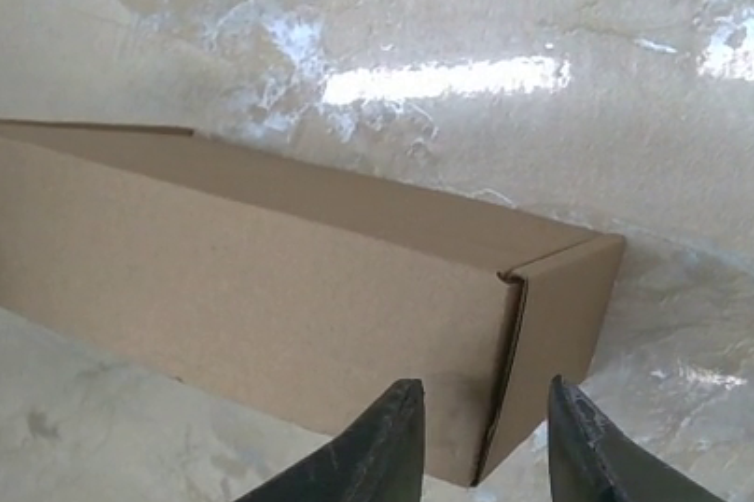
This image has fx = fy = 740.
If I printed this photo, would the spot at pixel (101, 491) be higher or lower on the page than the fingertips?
In the photo, the spot at pixel (101, 491) appears lower than the fingertips.
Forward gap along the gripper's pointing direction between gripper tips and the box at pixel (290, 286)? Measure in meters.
Around 0.033 m forward.
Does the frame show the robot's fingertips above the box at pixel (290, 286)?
No.
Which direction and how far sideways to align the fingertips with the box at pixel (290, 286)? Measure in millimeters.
Estimate: 46 mm to the left.
